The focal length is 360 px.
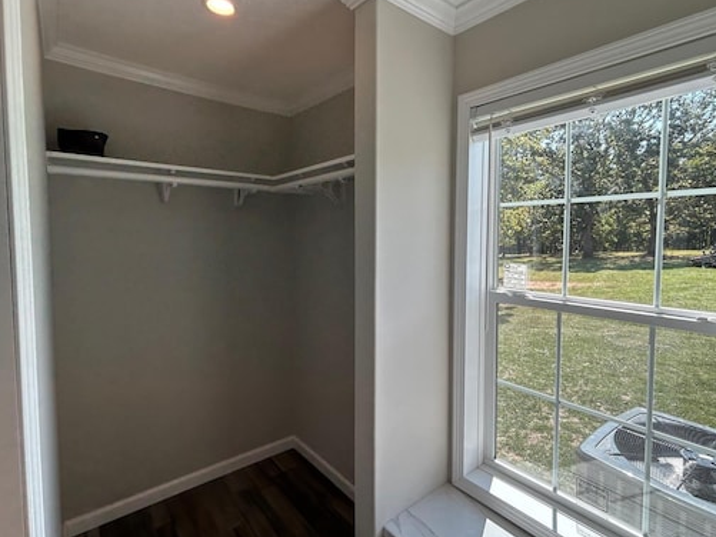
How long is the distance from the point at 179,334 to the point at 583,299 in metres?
2.05

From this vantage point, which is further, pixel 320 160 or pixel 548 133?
pixel 320 160

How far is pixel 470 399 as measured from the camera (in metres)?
1.53

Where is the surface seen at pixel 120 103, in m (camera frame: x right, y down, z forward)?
(-1.23, -0.87, 1.93)

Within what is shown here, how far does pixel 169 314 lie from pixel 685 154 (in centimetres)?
238

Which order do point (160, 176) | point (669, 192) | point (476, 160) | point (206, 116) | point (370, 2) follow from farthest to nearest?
point (206, 116)
point (160, 176)
point (476, 160)
point (370, 2)
point (669, 192)

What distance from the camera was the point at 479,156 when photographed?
144 cm

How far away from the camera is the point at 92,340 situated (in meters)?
1.91

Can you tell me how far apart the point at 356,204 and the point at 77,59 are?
161 centimetres

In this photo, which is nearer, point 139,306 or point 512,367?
point 512,367

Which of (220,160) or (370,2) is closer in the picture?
(370,2)

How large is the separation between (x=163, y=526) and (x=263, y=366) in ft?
3.03

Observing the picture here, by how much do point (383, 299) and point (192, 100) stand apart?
1.73 meters

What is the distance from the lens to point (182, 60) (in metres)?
1.83

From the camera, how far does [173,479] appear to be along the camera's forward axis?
2.21 m

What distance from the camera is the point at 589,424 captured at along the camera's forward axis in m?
1.26

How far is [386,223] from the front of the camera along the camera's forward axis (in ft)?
4.19

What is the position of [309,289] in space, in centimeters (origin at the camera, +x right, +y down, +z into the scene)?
(-30, 13, 238)

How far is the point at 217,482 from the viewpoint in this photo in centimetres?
231

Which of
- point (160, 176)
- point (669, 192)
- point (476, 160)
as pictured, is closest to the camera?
point (669, 192)

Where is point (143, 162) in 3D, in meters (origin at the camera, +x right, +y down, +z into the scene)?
(-1.09, -0.55, 1.89)

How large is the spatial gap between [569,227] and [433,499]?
3.93 ft

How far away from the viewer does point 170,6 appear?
54.6 inches
